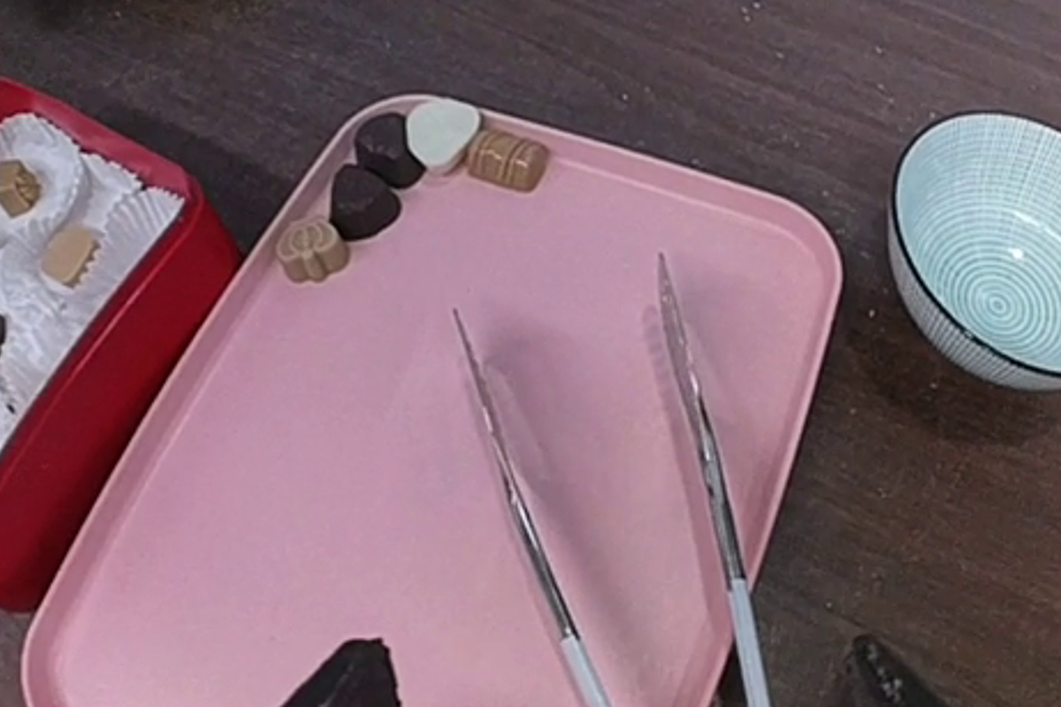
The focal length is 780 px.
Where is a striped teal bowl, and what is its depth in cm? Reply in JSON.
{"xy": [1025, 249], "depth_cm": 28.2}
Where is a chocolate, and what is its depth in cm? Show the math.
Position in the image: (364, 203)
Opposite edges: (335, 226), (383, 179)
Size in the image = √((383 - 335)² + (226 - 179)²) = 67 px
True size ≈ 2.7 cm
Distance from the camera = focal length · true size / size in the image = 780 · 2.7 / 67 = 31.4 cm
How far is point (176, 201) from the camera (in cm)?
29.0
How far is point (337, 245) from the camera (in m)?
0.295
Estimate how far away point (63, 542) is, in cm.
23.1
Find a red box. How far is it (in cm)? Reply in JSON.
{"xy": [17, 530], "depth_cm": 20.8}
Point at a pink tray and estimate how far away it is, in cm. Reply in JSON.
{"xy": [302, 498], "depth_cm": 25.2}
